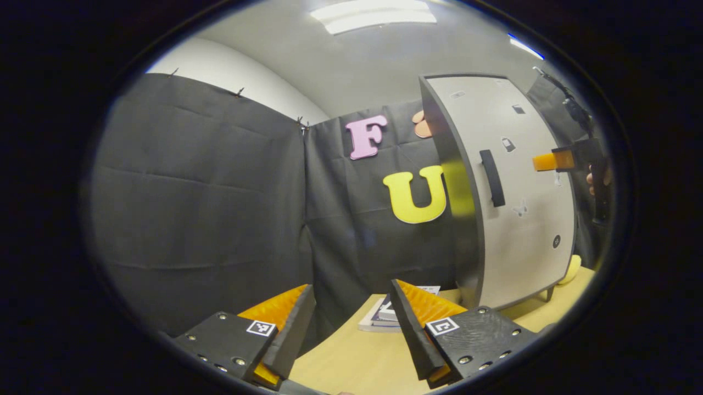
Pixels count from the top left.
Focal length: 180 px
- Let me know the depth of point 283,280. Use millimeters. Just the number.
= 801
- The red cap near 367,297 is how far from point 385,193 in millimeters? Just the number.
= not in the image
